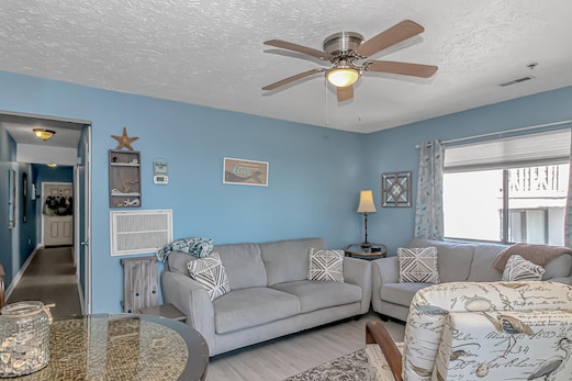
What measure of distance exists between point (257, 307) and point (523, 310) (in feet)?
7.50

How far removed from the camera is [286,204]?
15.4 ft

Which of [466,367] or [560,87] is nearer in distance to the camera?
[466,367]

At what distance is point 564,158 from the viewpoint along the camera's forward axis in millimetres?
3428

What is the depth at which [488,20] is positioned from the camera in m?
2.18

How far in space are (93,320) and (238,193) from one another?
2.69 m

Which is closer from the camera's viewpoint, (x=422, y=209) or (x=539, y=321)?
(x=539, y=321)

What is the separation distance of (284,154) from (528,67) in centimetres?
275

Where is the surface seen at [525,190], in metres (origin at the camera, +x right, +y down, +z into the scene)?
(2.61, 0.00, 3.80)

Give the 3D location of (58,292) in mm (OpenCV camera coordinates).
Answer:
(-3534, 1593, 5390)

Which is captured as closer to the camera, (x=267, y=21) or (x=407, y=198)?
(x=267, y=21)

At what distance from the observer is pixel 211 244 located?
3.70 metres

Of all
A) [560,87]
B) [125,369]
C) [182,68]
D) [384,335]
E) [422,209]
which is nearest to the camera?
[125,369]

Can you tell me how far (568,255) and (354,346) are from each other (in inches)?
82.3

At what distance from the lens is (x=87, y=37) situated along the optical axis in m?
2.36

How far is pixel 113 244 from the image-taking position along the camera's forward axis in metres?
3.42

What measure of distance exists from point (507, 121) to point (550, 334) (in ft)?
10.8

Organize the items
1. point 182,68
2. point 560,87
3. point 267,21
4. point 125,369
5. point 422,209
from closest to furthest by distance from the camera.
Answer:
1. point 125,369
2. point 267,21
3. point 182,68
4. point 560,87
5. point 422,209

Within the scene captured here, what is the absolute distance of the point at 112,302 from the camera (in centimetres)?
339

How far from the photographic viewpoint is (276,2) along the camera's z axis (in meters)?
1.96

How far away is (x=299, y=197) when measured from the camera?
483 cm

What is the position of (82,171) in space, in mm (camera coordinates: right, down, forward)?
(-2590, -233, 4473)

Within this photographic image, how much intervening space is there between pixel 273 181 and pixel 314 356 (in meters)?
2.23
